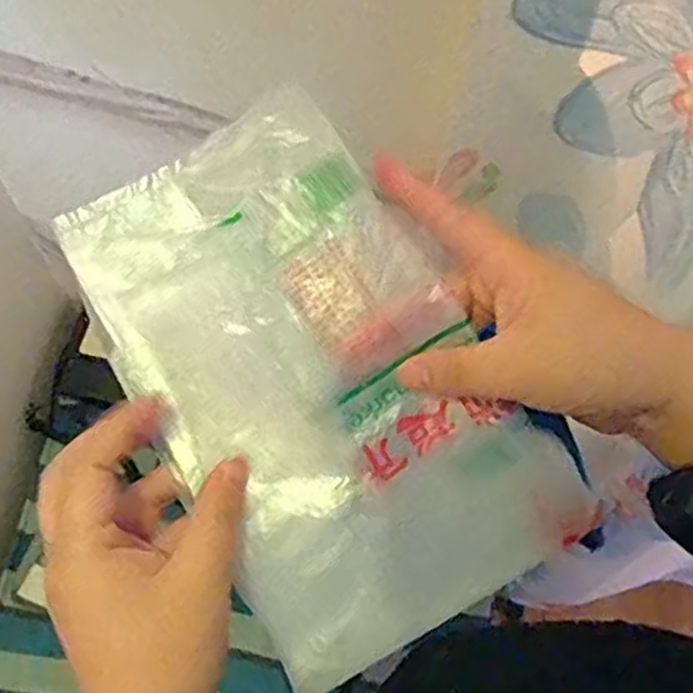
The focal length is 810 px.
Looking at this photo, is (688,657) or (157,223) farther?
(688,657)

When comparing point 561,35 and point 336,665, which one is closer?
point 336,665

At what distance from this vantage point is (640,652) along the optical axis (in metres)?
0.451

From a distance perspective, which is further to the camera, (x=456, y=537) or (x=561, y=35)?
(x=561, y=35)

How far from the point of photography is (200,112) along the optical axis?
78.1 centimetres

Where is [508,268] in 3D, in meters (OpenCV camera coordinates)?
(0.071, -0.034, 0.358)

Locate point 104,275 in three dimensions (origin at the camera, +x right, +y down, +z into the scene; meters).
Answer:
(-0.112, -0.033, 0.368)

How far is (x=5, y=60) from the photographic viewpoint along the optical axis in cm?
75.6

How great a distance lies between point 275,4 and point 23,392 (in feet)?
2.303

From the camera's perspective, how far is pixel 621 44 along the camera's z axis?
1.970 ft

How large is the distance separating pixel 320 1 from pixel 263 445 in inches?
17.09

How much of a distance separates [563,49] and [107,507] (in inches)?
19.42

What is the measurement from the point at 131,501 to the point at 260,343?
0.093m

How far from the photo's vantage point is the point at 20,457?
3.658 ft

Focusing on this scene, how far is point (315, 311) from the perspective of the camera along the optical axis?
373mm

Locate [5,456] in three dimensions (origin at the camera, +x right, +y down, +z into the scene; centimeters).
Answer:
(-47.2, 15.2, 110.1)

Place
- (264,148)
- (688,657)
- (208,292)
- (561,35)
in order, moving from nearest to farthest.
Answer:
1. (208,292)
2. (264,148)
3. (688,657)
4. (561,35)

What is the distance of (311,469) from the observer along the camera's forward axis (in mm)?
355

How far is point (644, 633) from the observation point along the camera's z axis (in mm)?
452

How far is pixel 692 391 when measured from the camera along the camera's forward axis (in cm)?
35.1

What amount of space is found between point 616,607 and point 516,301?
0.206 metres

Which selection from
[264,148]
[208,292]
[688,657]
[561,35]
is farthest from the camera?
[561,35]

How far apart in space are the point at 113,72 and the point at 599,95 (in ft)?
1.444
